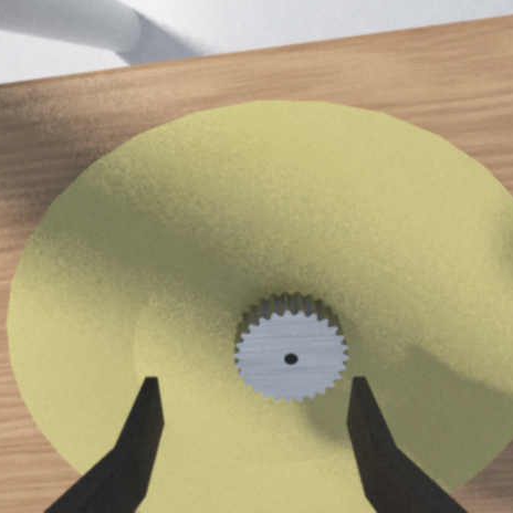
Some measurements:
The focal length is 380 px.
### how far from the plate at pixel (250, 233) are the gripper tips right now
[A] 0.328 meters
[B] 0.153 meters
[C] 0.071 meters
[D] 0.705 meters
C

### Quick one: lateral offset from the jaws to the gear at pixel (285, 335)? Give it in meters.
Right: 0.014 meters

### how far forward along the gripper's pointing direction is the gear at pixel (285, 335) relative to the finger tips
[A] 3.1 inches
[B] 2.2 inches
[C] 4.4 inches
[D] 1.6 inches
D

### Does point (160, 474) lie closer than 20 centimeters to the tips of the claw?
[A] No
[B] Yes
B

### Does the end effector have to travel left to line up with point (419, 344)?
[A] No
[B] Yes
A

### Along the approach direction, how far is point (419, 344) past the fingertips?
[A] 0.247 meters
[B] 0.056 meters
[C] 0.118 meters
B

